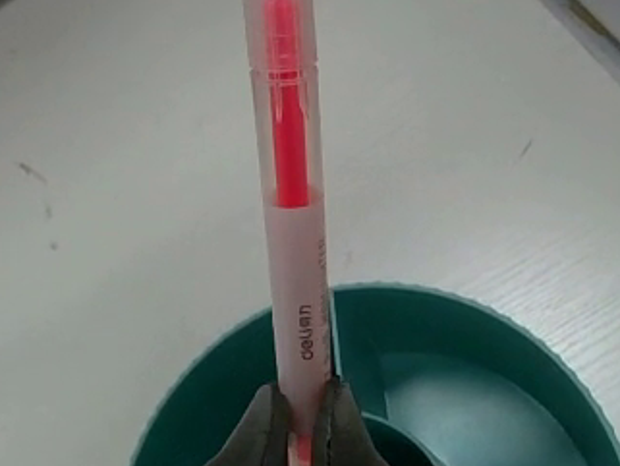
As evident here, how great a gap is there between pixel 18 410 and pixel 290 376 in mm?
269

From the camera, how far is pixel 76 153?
0.409 meters

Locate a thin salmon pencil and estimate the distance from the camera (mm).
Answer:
(281,87), 116 mm

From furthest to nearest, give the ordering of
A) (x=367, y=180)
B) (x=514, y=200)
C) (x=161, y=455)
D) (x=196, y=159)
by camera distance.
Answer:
(x=196, y=159), (x=367, y=180), (x=514, y=200), (x=161, y=455)

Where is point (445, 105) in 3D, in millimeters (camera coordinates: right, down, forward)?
(63, -59, 359)

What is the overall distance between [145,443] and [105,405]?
0.426ft

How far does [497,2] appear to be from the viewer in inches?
14.75

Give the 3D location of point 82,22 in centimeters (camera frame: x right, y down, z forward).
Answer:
(-12.9, -11.8, 44.8)

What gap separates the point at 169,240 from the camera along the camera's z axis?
37.1 centimetres

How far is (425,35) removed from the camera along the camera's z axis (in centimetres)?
37.8

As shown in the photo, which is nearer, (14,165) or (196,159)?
(196,159)

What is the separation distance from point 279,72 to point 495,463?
0.607 feet

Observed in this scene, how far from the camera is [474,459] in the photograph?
258mm

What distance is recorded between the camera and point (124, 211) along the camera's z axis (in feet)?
1.263

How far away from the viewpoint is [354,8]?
397 mm

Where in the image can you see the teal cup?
[489,424]

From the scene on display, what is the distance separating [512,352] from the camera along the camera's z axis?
0.231 metres

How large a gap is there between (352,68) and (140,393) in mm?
185

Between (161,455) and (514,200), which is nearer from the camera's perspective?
(161,455)
